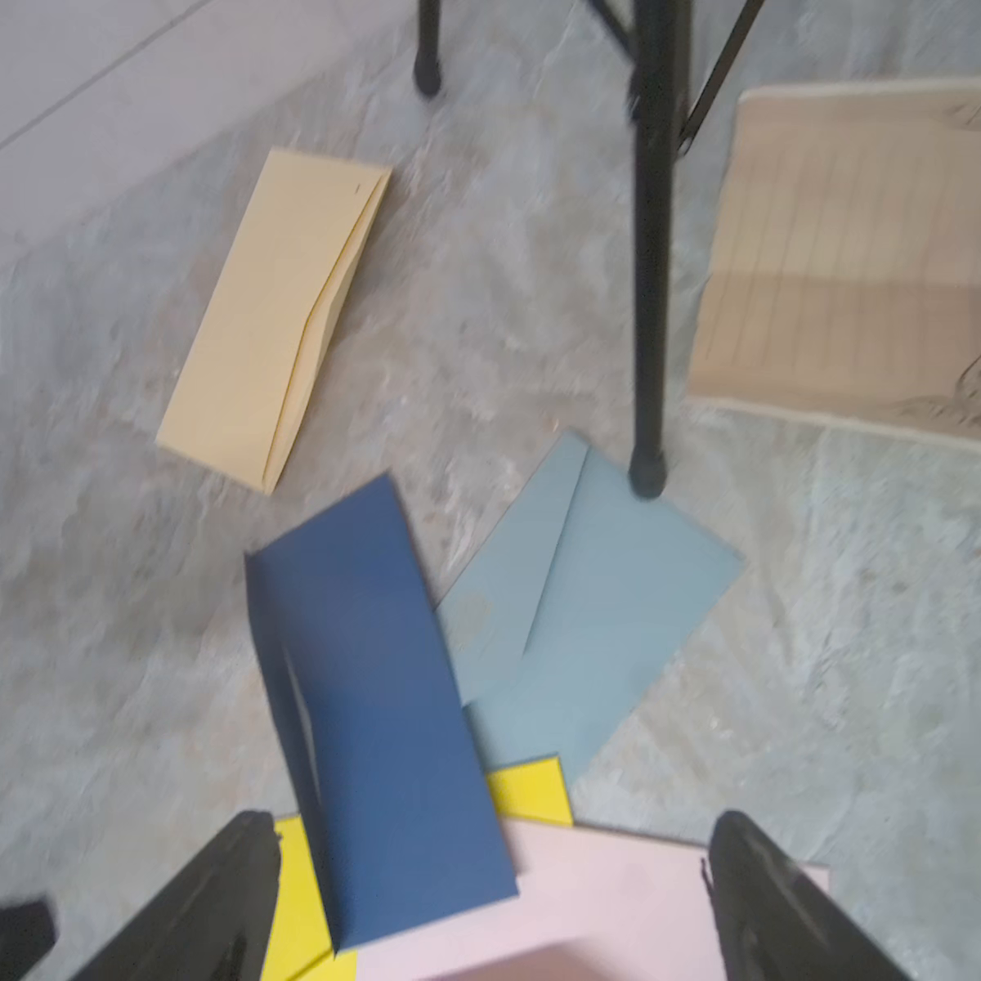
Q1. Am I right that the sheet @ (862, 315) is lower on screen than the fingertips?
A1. no

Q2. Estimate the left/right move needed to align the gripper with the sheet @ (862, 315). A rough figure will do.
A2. right 18 centimetres

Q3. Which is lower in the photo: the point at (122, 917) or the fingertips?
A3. the point at (122, 917)

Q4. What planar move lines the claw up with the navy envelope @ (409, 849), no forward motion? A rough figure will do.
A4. left 4 centimetres / down 19 centimetres

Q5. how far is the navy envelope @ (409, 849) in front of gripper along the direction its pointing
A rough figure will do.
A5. 13 centimetres

